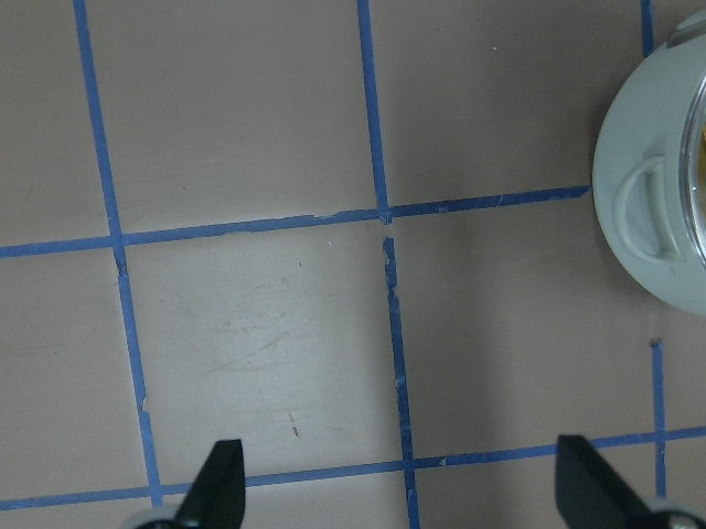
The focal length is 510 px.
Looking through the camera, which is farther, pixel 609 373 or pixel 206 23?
pixel 609 373

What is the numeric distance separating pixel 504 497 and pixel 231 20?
0.497m

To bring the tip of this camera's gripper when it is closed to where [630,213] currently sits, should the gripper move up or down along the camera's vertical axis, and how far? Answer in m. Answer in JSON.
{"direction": "up", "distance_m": 0.094}

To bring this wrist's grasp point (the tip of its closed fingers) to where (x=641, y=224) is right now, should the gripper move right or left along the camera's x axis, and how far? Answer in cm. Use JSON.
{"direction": "right", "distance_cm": 18.2}

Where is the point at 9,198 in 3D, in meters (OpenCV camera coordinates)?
(-0.305, -0.057, 0.445)

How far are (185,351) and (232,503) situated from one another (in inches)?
13.93

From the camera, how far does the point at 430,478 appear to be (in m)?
0.481

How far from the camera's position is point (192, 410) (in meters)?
0.469

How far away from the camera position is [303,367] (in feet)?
1.529

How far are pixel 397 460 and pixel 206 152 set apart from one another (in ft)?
1.080

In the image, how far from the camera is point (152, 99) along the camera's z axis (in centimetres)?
43.7

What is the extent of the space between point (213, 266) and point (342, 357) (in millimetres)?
142

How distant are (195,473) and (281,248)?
227 millimetres

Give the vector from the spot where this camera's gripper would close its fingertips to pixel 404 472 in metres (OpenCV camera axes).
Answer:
(0.032, 0.138, 0.318)

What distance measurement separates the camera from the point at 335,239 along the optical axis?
0.453 metres

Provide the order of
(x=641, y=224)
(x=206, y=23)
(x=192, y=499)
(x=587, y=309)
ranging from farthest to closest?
(x=587, y=309)
(x=206, y=23)
(x=641, y=224)
(x=192, y=499)

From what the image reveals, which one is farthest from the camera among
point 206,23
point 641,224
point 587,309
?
point 587,309

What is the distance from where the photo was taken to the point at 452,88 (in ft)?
1.443

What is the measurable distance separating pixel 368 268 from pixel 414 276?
0.041 meters

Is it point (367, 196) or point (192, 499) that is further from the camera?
point (367, 196)

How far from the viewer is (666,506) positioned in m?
0.485

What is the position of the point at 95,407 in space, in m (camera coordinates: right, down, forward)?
(-0.241, 0.132, 0.468)

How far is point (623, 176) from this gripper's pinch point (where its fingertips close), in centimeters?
29.5

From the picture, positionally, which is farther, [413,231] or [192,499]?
[413,231]

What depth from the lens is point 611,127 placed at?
39.3cm

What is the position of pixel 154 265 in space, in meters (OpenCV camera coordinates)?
(-0.180, 0.001, 0.454)

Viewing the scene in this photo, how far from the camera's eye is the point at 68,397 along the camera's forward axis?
1.530 ft
